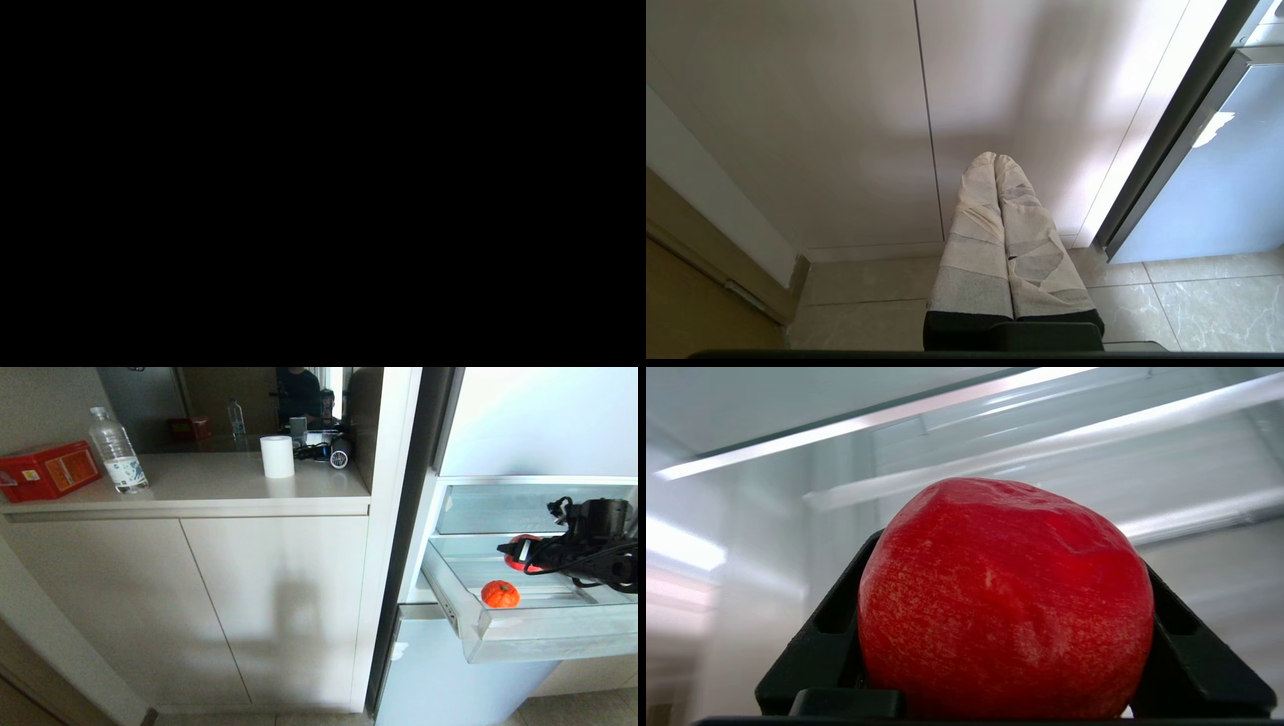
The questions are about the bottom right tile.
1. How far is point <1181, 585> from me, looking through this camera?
Roughly 309 millimeters.
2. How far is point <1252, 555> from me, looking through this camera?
Roughly 304 millimeters.
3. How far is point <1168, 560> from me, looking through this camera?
Roughly 317 millimeters.
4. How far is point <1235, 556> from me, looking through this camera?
Roughly 306 millimeters.
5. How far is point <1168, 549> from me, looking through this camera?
Roughly 320 millimeters.
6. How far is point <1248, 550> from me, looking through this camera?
Roughly 306 millimeters.
